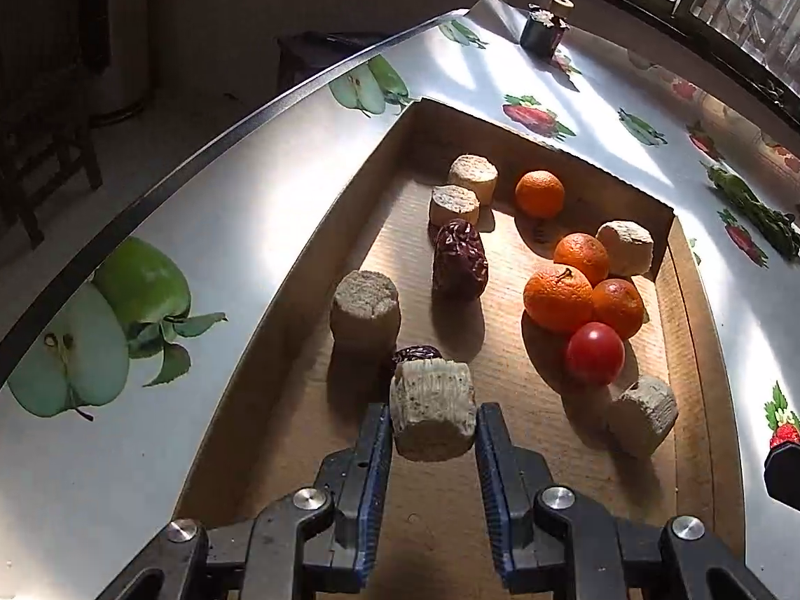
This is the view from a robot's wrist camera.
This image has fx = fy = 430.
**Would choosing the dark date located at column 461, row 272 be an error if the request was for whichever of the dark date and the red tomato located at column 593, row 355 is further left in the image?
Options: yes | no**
no

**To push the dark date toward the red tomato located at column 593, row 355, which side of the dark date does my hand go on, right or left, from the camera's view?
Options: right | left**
left

